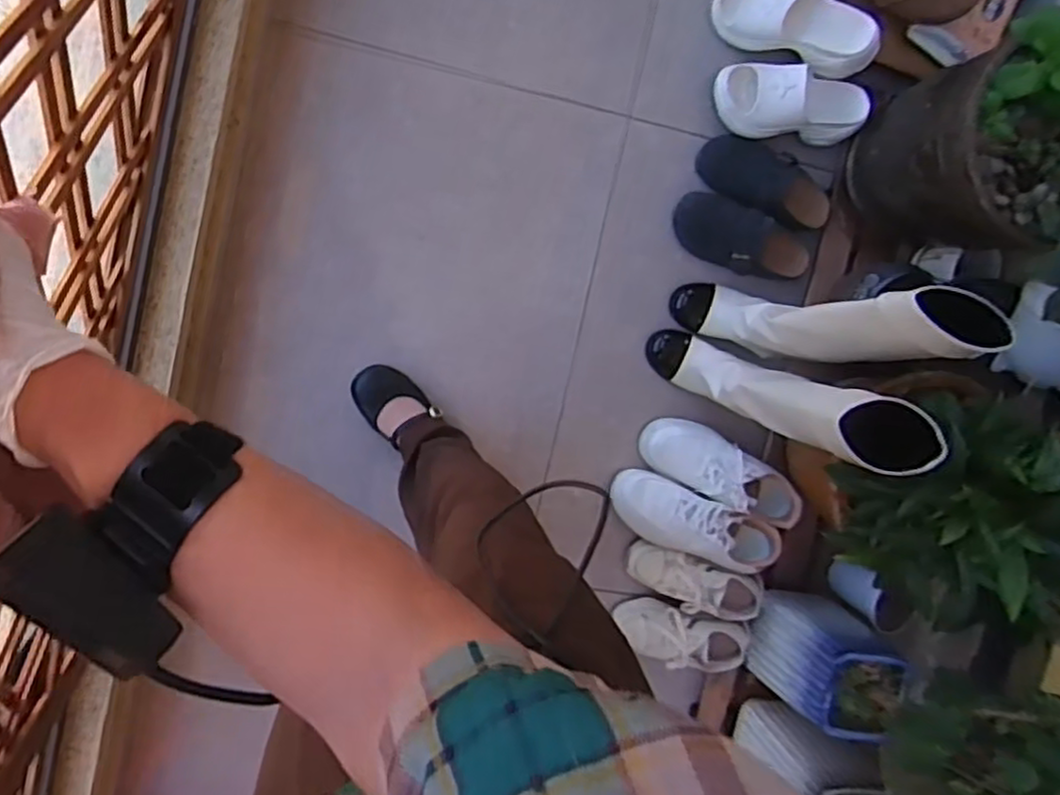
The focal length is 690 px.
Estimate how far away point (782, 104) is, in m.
1.09
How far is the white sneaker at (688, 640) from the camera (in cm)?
120.5
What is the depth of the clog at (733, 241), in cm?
114.9
